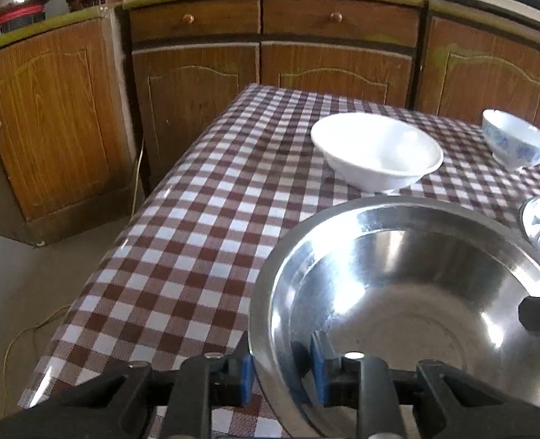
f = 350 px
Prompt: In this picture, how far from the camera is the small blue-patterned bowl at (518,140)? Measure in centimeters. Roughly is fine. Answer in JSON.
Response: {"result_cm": 40}

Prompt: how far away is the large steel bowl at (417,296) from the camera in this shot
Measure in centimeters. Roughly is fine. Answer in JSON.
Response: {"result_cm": 18}

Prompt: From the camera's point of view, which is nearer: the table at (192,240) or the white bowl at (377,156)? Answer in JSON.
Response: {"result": "table"}

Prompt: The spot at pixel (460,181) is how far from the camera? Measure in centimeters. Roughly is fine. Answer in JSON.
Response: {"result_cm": 41}

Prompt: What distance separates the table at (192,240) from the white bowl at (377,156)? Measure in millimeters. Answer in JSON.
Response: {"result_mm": 253}

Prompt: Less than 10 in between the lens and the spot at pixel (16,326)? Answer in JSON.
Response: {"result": false}

